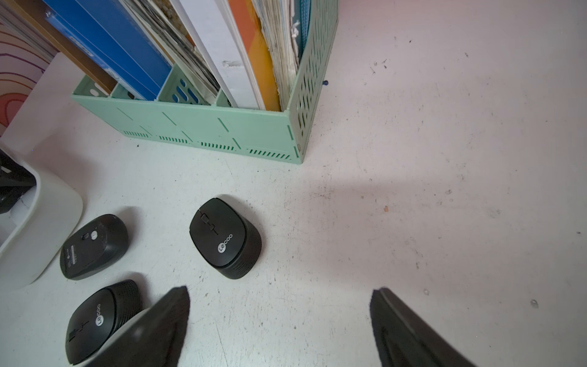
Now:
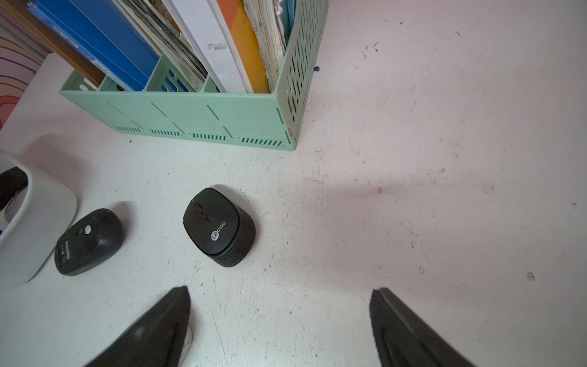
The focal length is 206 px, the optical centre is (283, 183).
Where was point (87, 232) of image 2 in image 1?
[93, 238]
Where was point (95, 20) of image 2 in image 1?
[112, 32]
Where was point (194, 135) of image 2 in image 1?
[202, 143]
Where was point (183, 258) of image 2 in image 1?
[188, 267]
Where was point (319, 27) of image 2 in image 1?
[329, 41]
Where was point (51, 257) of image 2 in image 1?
[56, 260]
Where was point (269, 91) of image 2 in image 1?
[280, 107]
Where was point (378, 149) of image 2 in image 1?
[385, 167]
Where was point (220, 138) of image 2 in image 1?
[228, 148]
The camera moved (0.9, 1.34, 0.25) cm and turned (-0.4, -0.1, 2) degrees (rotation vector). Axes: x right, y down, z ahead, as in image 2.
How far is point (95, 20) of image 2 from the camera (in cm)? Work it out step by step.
Same point in image 1: (112, 32)
Lens distortion: small, but non-square pixels can throw off triangulation
Estimated depth: about 20.1 cm
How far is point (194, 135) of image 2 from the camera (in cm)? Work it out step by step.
Same point in image 1: (202, 143)
Lens distortion: small
Without the rotation = (202, 143) rotated by (0.4, 0.1, -2) degrees = (201, 144)
Disparity in y = 144 - 135 = 9 px, too small to triangulate
Estimated depth: about 29.4 cm
